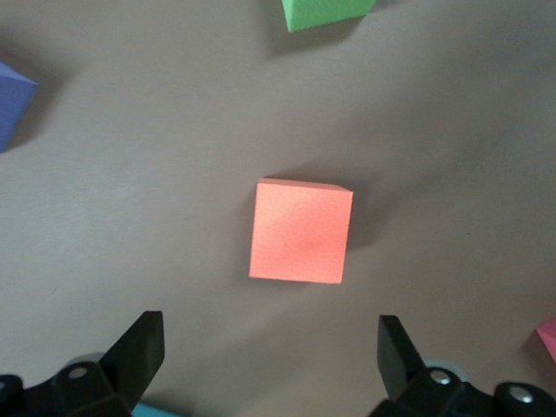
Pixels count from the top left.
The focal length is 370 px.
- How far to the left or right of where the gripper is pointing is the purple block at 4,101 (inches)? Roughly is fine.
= 7 left
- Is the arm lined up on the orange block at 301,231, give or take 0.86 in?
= nope
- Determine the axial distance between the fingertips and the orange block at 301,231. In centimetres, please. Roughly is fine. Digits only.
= 6
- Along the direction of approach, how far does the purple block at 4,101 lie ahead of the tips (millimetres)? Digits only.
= 91
